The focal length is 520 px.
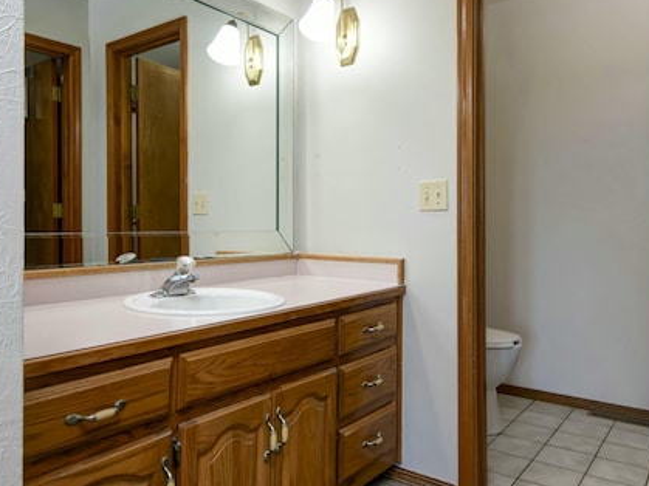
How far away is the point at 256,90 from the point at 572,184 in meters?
1.80

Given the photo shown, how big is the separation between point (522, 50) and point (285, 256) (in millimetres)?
1899

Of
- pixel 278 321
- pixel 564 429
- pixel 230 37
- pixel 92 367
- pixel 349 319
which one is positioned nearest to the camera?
pixel 92 367

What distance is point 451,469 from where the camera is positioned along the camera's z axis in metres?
1.93

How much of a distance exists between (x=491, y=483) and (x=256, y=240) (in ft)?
4.33

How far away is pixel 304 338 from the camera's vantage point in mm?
1536

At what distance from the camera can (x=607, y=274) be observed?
8.97 feet

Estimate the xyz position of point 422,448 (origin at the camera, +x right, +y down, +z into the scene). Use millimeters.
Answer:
(366, 766, 1999)

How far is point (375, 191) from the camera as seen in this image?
81.8 inches

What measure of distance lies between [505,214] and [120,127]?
7.37 ft

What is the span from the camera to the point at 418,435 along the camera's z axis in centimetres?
201

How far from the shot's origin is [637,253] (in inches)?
104

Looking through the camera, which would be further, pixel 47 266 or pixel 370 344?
pixel 370 344

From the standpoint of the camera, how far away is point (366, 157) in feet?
6.89

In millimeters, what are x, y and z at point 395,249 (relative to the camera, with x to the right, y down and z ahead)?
(279, 25, 2036)

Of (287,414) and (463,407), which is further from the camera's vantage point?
(463,407)

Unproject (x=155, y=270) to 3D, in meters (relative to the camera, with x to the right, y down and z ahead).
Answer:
(-0.57, 0.09, 1.76)

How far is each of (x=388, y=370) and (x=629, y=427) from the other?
4.84 ft

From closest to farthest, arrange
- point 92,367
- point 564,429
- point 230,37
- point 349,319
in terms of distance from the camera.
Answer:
point 92,367 < point 349,319 < point 230,37 < point 564,429

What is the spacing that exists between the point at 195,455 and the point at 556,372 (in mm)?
2324

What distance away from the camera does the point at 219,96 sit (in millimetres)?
2045

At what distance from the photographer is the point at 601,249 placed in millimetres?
2749

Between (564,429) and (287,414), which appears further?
(564,429)
